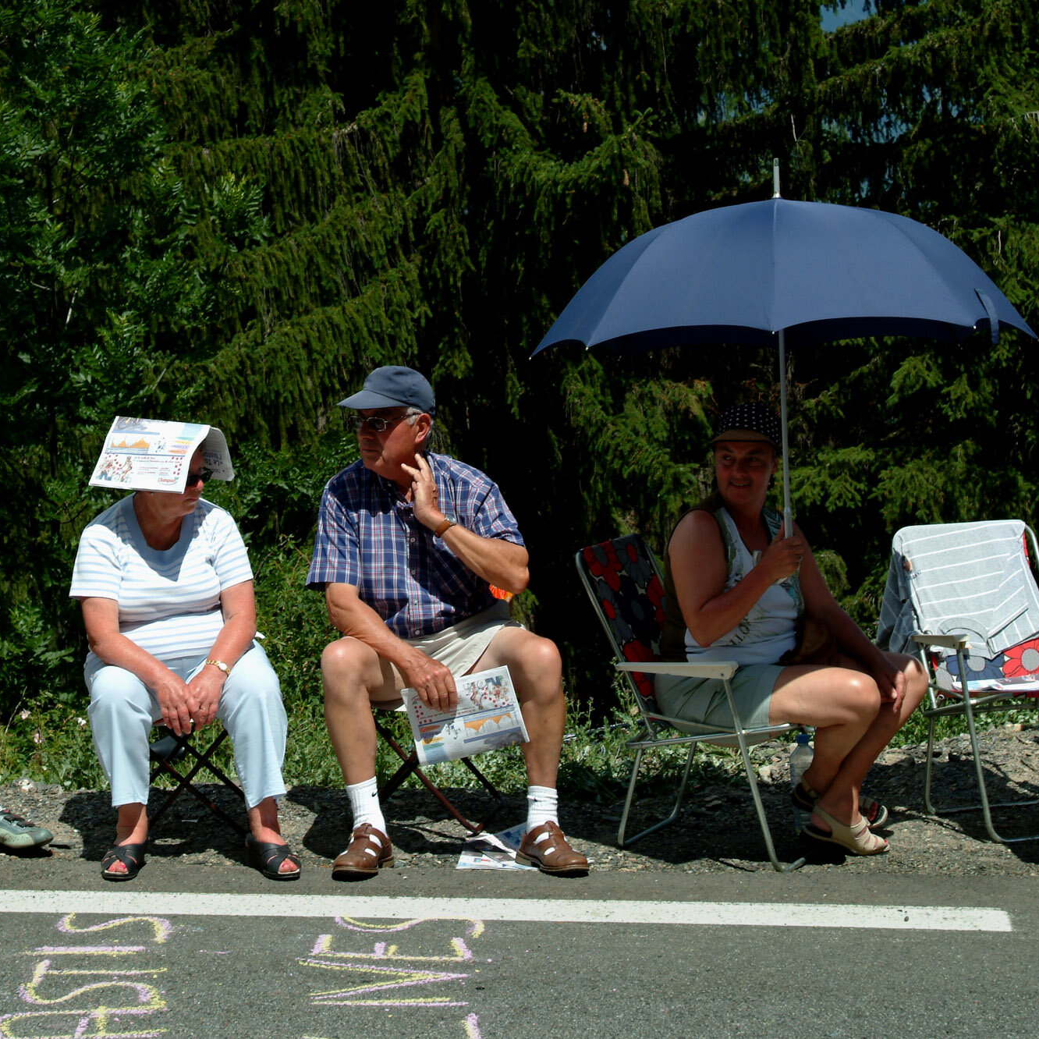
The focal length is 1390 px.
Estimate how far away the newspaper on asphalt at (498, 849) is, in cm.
439.5
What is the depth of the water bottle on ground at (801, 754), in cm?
511.7
